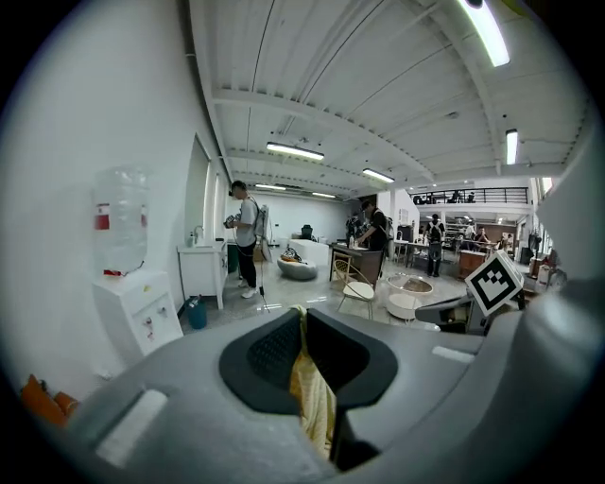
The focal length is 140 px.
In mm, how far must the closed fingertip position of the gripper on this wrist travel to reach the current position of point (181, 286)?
1912

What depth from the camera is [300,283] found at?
8.270ft

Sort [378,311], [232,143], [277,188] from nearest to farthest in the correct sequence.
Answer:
[378,311], [232,143], [277,188]

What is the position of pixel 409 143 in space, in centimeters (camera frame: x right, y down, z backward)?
(211.3, -179.8, -197.5)

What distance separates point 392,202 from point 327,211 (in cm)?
245.5

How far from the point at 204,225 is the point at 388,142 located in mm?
4141

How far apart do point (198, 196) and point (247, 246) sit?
158.2 cm

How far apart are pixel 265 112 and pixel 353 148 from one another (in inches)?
74.80

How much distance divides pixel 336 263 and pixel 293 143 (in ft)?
8.277

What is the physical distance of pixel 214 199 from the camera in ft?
10.522

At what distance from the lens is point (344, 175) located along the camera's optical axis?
4.062 meters

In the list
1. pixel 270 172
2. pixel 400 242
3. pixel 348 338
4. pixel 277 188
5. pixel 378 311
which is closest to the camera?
pixel 348 338

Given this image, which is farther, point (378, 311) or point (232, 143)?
point (232, 143)

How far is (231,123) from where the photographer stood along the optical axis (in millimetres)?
1920

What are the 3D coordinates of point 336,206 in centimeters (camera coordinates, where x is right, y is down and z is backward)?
(155.9, -129.6, -567.3)

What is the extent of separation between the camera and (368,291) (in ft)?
4.138

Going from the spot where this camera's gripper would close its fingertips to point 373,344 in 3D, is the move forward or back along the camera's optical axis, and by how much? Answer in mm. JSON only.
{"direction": "back", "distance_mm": 55}

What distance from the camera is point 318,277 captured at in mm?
2842

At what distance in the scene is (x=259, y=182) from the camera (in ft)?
15.593

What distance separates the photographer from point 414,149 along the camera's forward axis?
212.1 cm

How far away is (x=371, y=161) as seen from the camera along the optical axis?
3.017 meters

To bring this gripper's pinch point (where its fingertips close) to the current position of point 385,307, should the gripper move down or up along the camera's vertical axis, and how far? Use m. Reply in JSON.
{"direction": "down", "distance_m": 0.911}

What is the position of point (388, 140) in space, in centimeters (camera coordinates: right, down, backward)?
(168.2, -183.0, -208.6)

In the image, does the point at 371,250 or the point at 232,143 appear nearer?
the point at 371,250

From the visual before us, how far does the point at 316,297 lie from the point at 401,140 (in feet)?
10.355

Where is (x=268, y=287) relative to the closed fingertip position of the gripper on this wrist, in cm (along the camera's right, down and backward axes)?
(-49.4, 77.8, -214.3)

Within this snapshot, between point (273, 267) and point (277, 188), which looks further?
point (277, 188)
